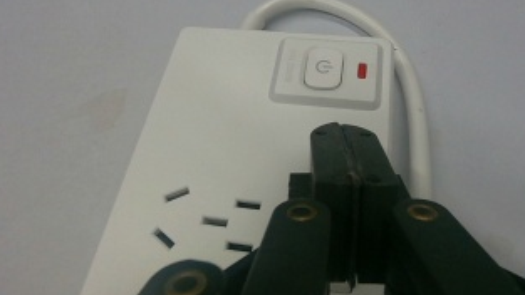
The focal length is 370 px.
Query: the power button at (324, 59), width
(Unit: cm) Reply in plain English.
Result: A grasp on the power button at (324, 59) requires a jaw opening of about 1.3cm.
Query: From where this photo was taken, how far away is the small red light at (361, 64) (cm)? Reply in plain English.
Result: The z-distance from the camera to the small red light at (361, 64) is 12.9cm.
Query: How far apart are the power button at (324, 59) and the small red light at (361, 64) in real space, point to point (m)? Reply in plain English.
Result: From the power button at (324, 59) to the small red light at (361, 64) it is 0.013m.
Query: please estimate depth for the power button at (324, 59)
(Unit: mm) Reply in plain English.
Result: From where the picture was taken, the power button at (324, 59) is about 130mm away.
